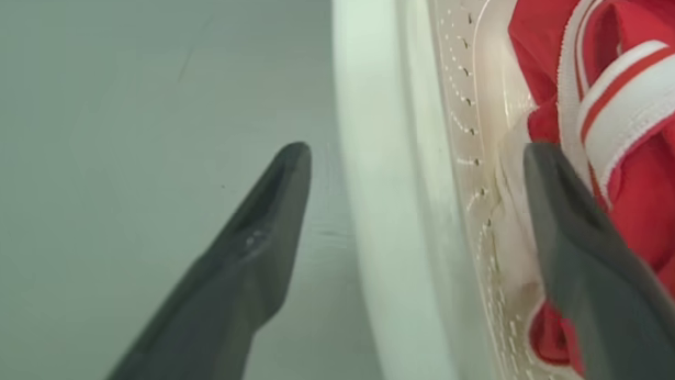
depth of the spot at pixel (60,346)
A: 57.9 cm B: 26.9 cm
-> B
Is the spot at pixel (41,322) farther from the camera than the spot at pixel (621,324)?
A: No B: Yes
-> B
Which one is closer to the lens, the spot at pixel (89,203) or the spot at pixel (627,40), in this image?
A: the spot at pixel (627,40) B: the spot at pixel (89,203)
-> A
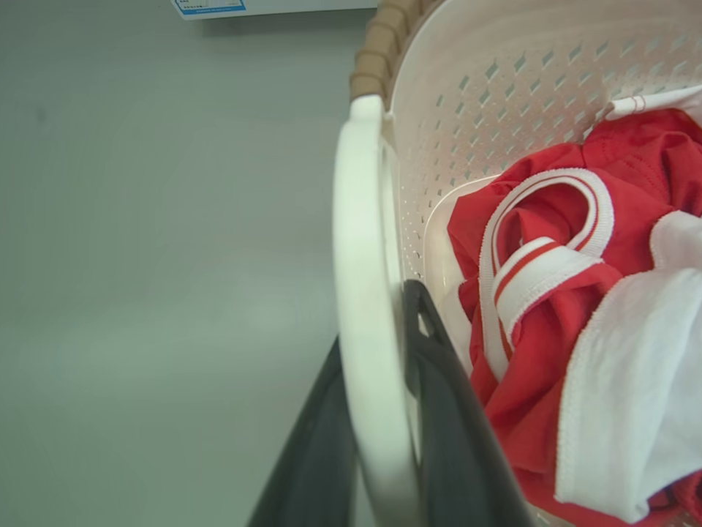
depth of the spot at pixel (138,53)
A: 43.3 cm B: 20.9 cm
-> A
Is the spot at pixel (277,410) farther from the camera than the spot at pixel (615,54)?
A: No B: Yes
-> B
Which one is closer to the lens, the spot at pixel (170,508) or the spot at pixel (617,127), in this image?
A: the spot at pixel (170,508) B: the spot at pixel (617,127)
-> B
